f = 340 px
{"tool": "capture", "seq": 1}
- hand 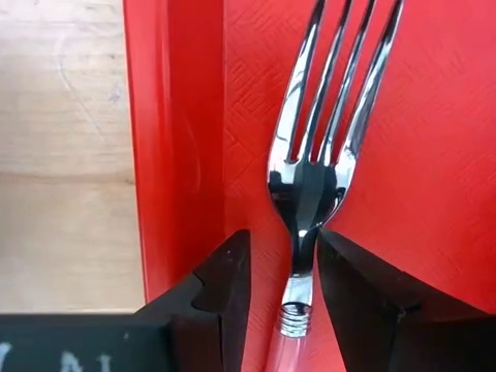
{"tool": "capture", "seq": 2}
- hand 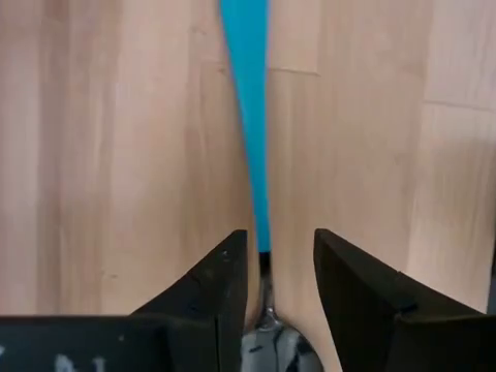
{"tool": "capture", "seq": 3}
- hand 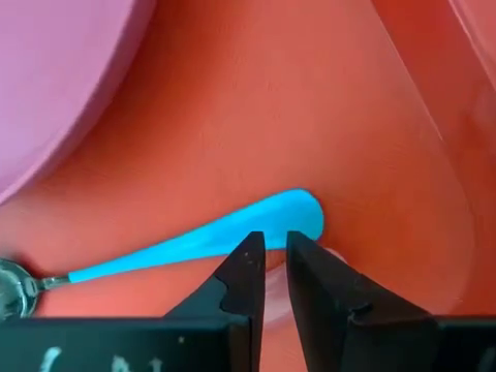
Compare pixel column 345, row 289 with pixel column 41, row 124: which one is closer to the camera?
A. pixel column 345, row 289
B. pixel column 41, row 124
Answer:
A
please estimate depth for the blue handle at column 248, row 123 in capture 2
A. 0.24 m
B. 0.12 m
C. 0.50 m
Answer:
B
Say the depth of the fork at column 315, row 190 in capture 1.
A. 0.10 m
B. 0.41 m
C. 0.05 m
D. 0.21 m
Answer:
A
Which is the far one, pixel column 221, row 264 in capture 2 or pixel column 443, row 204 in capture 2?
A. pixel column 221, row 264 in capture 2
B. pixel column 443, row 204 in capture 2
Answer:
B
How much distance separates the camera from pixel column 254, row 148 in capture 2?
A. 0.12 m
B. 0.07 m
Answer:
A
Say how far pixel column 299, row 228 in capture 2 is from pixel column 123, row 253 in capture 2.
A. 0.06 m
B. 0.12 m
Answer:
A
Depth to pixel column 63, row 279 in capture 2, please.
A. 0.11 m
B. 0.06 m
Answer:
A
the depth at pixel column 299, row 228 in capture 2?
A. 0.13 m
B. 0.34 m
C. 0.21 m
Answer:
A
